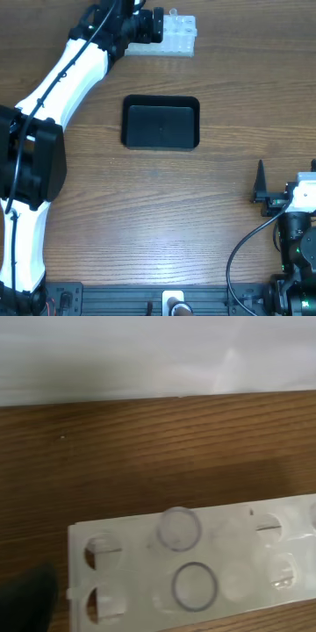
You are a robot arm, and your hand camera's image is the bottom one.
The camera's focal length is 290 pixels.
How far must the jaws travel forward to reach the level of the test tubes located at [178, 529] (centimeters)? Roughly is fine. 5
How far in front of the tool tip does the rack located at [239, 555] sit along the tool axis, ignoring sideways offset (centimeters)? Roughly is fine. 4
Please say if the rack located at [239, 555] is on the left or right of the tool. right
hand lined up w/ the test tubes located at [178, 529] to within 3.6 centimeters? yes
